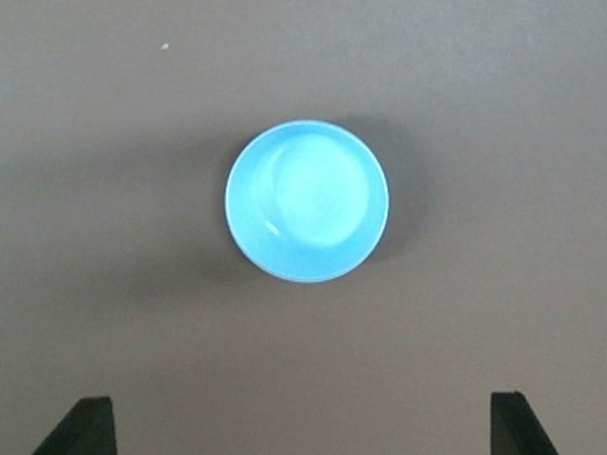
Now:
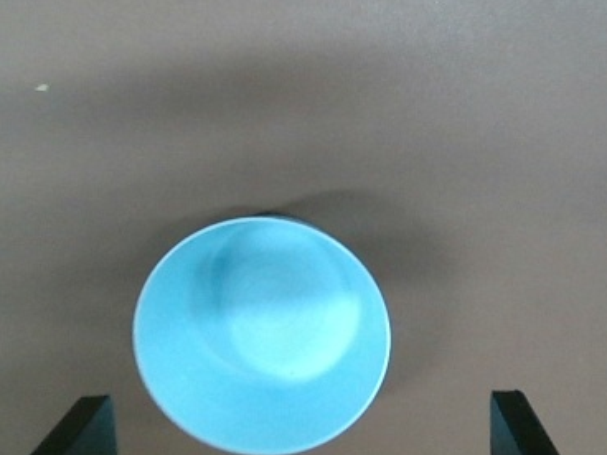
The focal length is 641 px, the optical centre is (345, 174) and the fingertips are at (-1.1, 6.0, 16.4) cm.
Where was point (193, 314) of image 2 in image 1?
[257, 189]
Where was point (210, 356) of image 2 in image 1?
[267, 221]
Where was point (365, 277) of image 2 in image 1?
[379, 174]
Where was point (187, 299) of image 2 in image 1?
[256, 175]
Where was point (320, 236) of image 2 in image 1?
[347, 136]
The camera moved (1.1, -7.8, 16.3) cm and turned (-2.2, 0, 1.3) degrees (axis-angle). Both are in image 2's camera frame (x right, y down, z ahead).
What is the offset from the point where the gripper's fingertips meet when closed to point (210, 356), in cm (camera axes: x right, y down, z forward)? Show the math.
Same point in image 1: (267, 221)
Lens distortion: small
Without the rotation = (267, 221) rotated by (2.2, 0, -1.3) degrees = (268, 198)
Parallax in y = 198 − 356 = -158 px
Pixels from centre = 198 − 174 = 24 px
Depth = (focal length × move down − pixels from centre × move ahead) / parallax = (641 × (-7.8) − 24 × 16.3) / (-158) = (-4999.8 − 391.2) / (-158) = -5391 / (-158) = 34.1 cm
Right of the camera = (x − centre x) × depth / focal length = (210 − 345) × 34.1 / 641 = -7.2 cm
Down from the camera = (y − centre y) × depth / focal length = (356 − 174) × 34.1 / 641 = 9.7 cm
From the fingertips = (right, down, depth) − fingertips = (-7.2, 9.7, 34.1) − (-1.1, 6.0, 16.4) = (-6.1, 3.7, 17.7) cm
Between the fingers? no
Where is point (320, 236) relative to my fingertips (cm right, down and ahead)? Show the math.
Same point in image 1: (347, 136)
Lens distortion: small
Without the rotation = (347, 136) rotated by (2.2, 0, -1.3) degrees = (346, 111)
Parallax in y = 111 − 236 = -125 px
Pixels from centre = 111 − 174 = -63 px
Depth = (focal length × move down − pixels from centre × move ahead) / parallax = (641 × (-7.8) − (-63) × 16.3) / (-125) = (-4999.8 − (-1026.9)) / (-125) = -3972.9 / (-125) = 31.8 cm
Right of the camera = (x − centre x) × depth / focal length = (320 − 345) × 31.8 / 641 = -1.2 cm
Down from the camera = (y − centre y) × depth / focal length = (236 − 174) × 31.8 / 641 = 3.1 cm
From the fingertips = (right, down, depth) − fingertips = (-1.2, 3.1, 31.8) − (-1.1, 6.0, 16.4) = (-0.1, -2.9, 15.4) cm
Between the fingers? no
